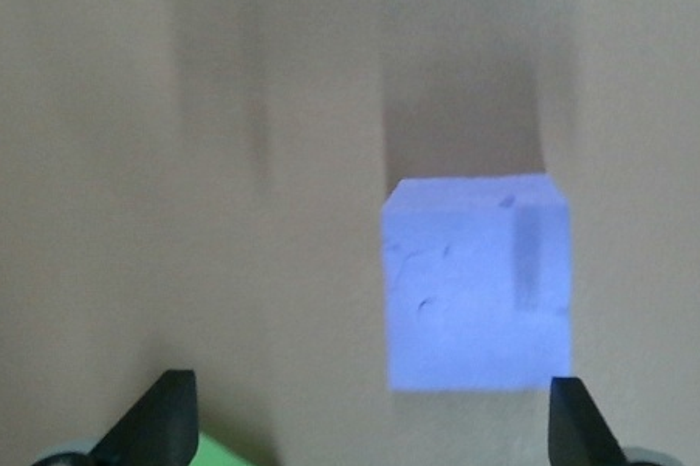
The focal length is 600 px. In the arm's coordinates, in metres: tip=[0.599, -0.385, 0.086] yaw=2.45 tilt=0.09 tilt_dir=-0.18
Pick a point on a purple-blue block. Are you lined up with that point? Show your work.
Purple-blue block: at (477, 250)
Where the gripper would land: (388, 357)
Error right in the image ≈ 0.028 m
Error up in the image ≈ 0.036 m
Image right, in the arm's axes = (cos(yaw), sin(yaw)) = (cos(2.45), sin(2.45)) = (-0.770, 0.638)
Image up, in the arm's axes = (-sin(yaw), cos(yaw)) = (-0.638, -0.770)
Move = error right × image right + error up × image up = 0.028 × (-0.770, 0.638) + 0.036 × (-0.638, -0.770) = (-0.045, -0.010) m
Goal = tip + move = (0.599, -0.385) + (-0.045, -0.010) = (0.554, -0.395) m
Distance to move = √((-0.045)² + (-0.010)²) = 0.046 m
Lined up (within 0.02 m)? 0.046 ≥ 0.02, so no
